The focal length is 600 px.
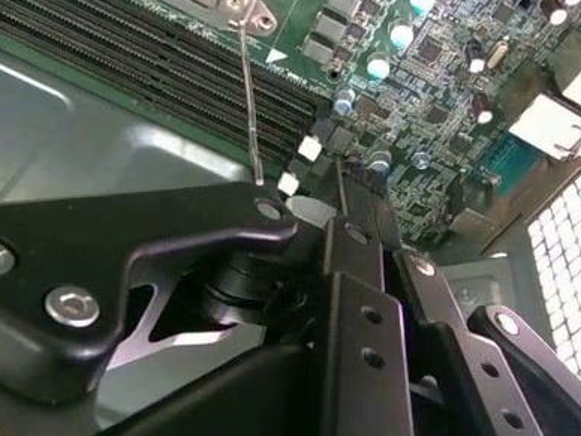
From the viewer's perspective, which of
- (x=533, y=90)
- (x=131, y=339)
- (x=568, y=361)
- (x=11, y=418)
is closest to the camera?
(x=11, y=418)

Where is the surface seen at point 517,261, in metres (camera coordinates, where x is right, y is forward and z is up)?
(0.082, 0.213, -0.016)

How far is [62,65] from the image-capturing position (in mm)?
244

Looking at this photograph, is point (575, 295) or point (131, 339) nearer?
point (131, 339)

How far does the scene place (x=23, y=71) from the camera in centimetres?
24.5

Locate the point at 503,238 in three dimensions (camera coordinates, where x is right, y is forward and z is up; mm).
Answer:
(83, 227, -8)

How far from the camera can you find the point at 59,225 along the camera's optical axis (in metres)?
0.086

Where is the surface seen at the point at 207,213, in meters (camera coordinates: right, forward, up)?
(-0.015, 0.106, 0.001)

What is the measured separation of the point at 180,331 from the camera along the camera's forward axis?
4.21 inches

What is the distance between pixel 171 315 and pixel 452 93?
16.0cm

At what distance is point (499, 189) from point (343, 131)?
2.69 inches

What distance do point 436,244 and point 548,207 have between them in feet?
0.236

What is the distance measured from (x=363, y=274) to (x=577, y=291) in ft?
0.319

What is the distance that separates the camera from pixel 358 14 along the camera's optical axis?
0.698 feet

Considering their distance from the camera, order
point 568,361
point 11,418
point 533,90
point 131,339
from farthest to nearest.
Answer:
point 533,90 > point 568,361 > point 131,339 > point 11,418

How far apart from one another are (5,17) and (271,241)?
183mm

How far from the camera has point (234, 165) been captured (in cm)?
26.4

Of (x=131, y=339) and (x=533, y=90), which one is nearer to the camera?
(x=131, y=339)

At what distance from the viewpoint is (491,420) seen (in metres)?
0.080

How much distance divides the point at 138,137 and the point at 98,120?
0.057ft

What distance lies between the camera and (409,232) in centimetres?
27.5

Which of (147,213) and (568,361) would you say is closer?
(147,213)

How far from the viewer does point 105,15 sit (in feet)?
0.742
